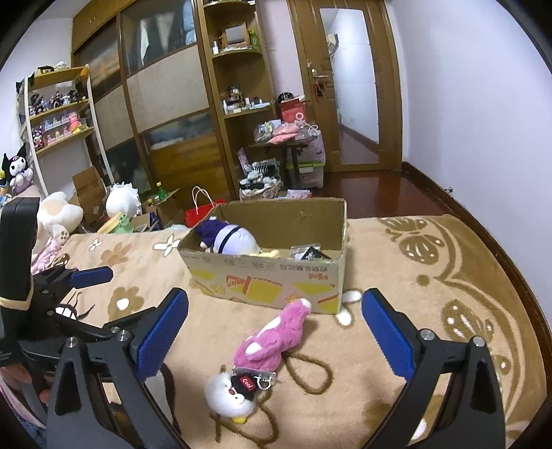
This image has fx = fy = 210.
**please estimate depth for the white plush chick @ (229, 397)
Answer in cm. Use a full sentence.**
In camera coordinates, the white plush chick @ (229, 397) has a depth of 17.5 cm.

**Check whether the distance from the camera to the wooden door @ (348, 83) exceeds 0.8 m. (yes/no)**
Yes

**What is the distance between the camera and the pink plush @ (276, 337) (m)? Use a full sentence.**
The distance between the lens and the pink plush @ (276, 337) is 0.217 m.

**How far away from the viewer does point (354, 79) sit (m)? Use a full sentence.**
Point (354, 79) sits 1.461 m from the camera.

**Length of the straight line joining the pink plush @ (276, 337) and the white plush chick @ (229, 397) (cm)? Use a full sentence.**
A string stretched from the pink plush @ (276, 337) to the white plush chick @ (229, 397) would measure 9.1 cm.

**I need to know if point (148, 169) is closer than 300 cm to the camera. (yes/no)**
Yes

